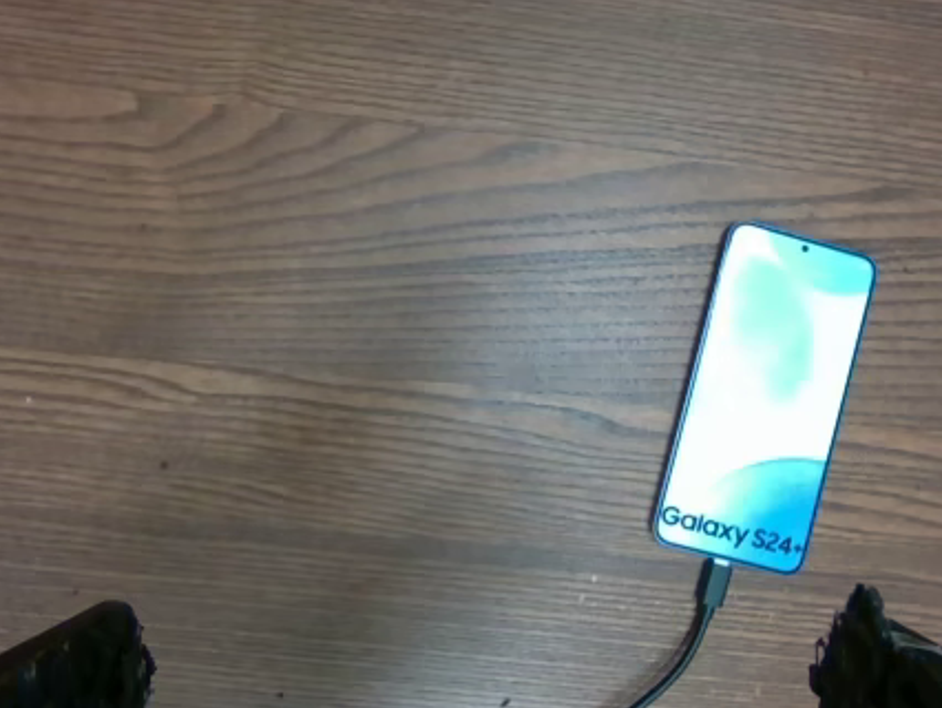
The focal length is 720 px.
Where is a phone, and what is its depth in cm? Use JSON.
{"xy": [792, 286], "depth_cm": 34.0}
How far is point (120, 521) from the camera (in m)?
0.326
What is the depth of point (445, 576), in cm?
33.7
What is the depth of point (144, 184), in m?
0.328
